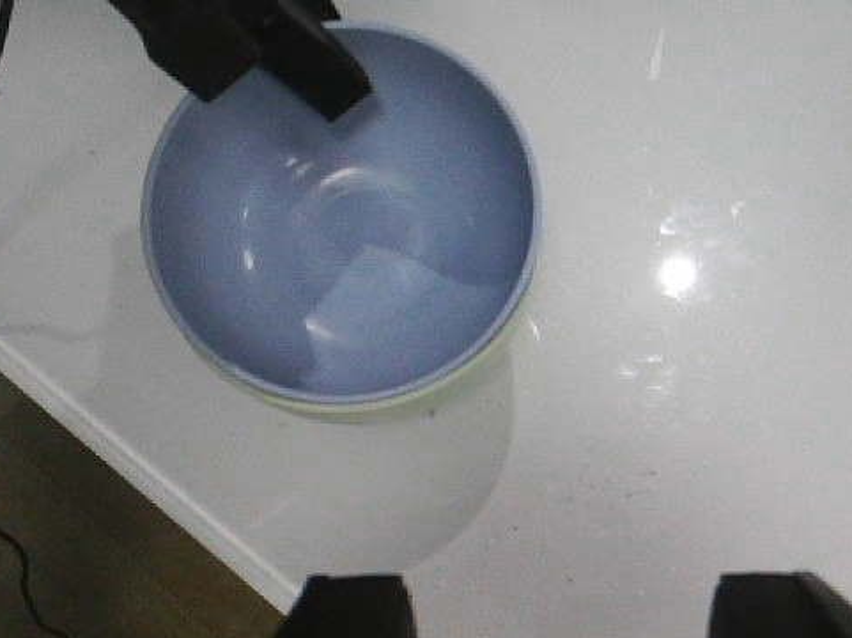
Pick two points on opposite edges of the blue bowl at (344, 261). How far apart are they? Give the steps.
Real size ≈ 13.5 cm
Edge pixels: (169, 310), (524, 141)
Size in pixels = √((524 − 169)² + (310 − 141)²) = 393 px
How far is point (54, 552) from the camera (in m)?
1.084
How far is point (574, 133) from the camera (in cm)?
41.2
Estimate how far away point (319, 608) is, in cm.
9.8
